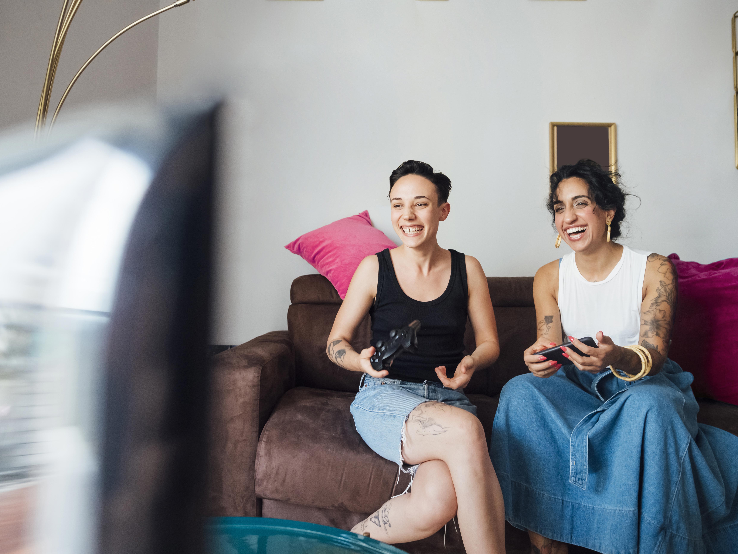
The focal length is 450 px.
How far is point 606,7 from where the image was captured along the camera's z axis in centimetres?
219

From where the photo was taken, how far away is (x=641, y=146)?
2.18 metres

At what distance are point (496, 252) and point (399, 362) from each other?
1092 millimetres

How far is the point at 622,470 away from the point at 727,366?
0.77 meters

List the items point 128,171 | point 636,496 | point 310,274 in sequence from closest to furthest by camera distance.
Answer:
point 128,171, point 636,496, point 310,274

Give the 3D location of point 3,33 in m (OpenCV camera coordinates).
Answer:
(-1.18, -0.78, 1.48)

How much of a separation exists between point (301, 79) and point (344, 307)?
1.39 m

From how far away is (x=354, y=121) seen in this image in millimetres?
2262

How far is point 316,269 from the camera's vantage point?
2.22 meters

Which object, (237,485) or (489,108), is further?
(489,108)

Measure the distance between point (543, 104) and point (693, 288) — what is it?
3.65ft

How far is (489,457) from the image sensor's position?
112cm

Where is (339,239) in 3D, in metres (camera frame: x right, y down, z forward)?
(-0.13, -0.17, 2.00)

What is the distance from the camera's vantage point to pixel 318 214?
89.5 inches

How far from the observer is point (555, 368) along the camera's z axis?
1220 mm

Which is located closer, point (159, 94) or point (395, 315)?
point (159, 94)

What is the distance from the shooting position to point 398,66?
2234 millimetres

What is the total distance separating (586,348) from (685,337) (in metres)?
0.77

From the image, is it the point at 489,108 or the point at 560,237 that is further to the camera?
the point at 489,108

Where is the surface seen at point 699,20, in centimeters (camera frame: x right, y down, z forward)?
(162, -125, 218)

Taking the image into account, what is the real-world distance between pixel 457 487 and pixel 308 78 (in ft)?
6.57

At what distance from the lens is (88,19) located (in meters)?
1.88

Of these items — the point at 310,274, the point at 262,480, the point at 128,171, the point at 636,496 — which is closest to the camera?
the point at 128,171
